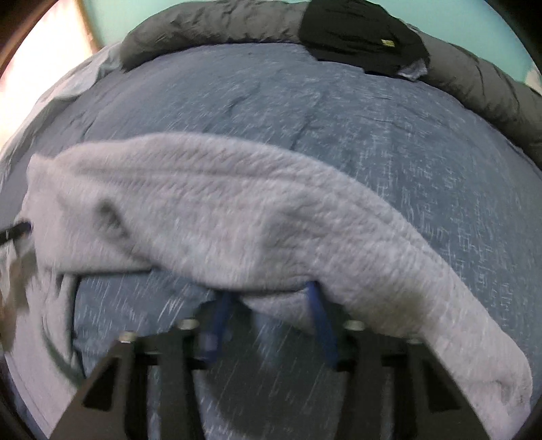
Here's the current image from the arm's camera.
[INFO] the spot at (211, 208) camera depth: 11.6 cm
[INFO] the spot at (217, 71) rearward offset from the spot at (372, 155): 15.5 cm
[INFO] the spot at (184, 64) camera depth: 44.1 cm
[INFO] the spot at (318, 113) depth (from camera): 27.2 cm
